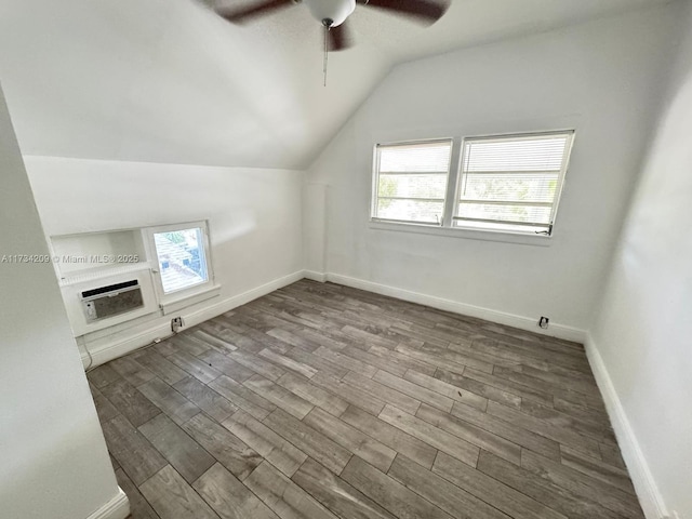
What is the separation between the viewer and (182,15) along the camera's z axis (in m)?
1.39

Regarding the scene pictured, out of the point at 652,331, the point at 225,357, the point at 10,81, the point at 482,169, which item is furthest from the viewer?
the point at 482,169

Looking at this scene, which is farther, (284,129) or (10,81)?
(284,129)

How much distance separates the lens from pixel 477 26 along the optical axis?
212 cm

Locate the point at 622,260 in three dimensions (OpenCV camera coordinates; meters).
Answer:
(2.17, 0.00, 2.08)

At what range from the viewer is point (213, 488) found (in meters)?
1.29

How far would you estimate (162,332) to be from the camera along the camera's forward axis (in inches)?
97.3

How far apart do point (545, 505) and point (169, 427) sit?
2041mm

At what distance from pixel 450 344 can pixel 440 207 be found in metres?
1.48

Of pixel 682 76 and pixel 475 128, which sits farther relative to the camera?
pixel 475 128

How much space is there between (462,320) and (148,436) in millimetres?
2802

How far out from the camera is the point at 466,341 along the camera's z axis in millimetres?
2529

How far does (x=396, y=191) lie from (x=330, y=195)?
0.93 m

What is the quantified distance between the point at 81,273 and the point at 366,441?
2.40m

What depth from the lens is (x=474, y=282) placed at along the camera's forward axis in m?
2.91

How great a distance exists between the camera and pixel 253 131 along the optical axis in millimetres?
2475

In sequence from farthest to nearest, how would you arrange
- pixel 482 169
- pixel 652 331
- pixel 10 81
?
pixel 482 169
pixel 652 331
pixel 10 81

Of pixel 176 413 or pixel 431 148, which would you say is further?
pixel 431 148

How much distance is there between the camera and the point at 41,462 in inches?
36.3

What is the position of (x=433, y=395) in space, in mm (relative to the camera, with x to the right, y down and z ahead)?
(622, 969, 1889)

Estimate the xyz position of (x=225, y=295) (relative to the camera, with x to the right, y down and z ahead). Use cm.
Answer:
(-137, 41, 301)

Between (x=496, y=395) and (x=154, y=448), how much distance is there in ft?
7.21

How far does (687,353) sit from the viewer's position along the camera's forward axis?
3.93 feet
